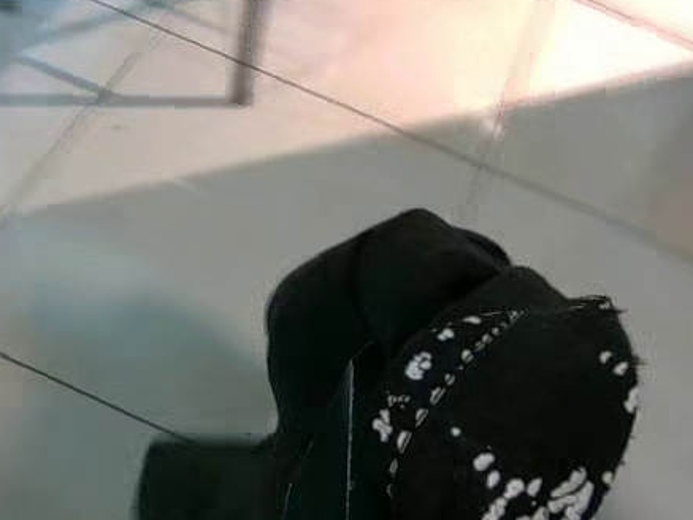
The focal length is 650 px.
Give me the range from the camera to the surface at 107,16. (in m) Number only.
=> 0.976
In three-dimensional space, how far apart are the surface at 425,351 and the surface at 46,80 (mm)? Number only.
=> 972
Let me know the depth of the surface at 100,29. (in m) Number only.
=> 0.963
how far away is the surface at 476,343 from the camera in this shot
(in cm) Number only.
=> 7.3
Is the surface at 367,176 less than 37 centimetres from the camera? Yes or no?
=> No.
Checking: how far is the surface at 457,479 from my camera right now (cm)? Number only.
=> 6.4
